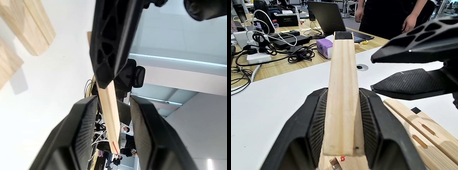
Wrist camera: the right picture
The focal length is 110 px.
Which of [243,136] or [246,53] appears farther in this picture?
[246,53]

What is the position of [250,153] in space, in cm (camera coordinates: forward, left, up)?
(21.1, 18.7, -13.2)

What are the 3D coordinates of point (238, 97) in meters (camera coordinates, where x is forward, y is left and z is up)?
(0.326, 0.323, -0.031)

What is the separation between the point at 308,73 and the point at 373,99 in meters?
0.414

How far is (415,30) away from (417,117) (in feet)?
0.810

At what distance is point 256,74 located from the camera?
434 mm

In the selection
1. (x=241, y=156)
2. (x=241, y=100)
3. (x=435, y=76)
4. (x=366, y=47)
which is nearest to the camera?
(x=435, y=76)

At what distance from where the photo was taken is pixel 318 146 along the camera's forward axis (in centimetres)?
6.5

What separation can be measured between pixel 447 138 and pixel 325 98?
0.936ft

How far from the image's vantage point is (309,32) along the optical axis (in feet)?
3.061

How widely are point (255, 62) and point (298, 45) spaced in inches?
10.17

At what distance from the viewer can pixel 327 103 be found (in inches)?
3.55

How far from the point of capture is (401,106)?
29.1 centimetres

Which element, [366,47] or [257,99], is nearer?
[257,99]

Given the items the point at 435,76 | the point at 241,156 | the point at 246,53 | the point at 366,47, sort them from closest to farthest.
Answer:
1. the point at 435,76
2. the point at 241,156
3. the point at 246,53
4. the point at 366,47

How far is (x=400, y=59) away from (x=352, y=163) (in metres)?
0.184

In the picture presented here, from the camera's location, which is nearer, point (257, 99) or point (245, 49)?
point (257, 99)

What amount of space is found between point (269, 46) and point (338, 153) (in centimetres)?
62.4

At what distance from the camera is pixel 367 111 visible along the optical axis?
68mm

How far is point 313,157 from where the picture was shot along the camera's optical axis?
59 mm

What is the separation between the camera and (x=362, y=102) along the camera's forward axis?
0.270 feet

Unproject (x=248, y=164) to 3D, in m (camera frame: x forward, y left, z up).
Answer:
(0.198, 0.179, -0.143)

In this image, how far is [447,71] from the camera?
0.332ft
